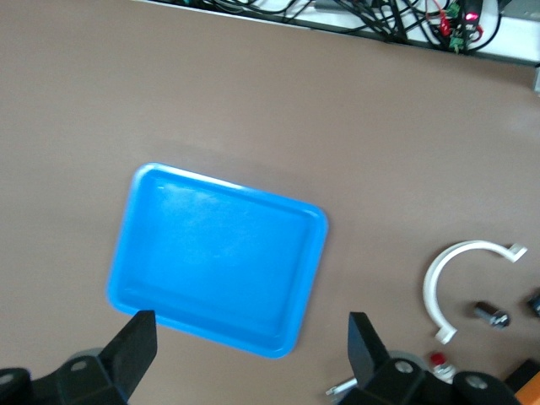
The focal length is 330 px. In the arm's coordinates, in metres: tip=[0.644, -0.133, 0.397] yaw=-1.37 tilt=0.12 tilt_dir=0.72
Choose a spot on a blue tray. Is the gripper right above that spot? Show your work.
Blue tray: at (218, 255)
Going straight down, the gripper lands at: (280, 245)
Error right in the image ≈ -0.109 m
Error up in the image ≈ -0.016 m
Image right, in the arm's axes = (cos(yaw), sin(yaw)) = (cos(-1.37), sin(-1.37)) = (0.199, -0.980)
Image up, in the arm's axes = (-sin(yaw), cos(yaw)) = (0.980, 0.199)
Move = error right × image right + error up × image up = -0.109 × (0.199, -0.980) + (-0.016) × (0.980, 0.199) = (-0.037, 0.104) m
Target = tip + move = (0.644, -0.133) + (-0.037, 0.104) = (0.607, -0.029) m
Distance to move = √((-0.037)² + 0.104²) = 0.110 m
Lined up (within 0.02 m)? 0.110 ≥ 0.02, so no
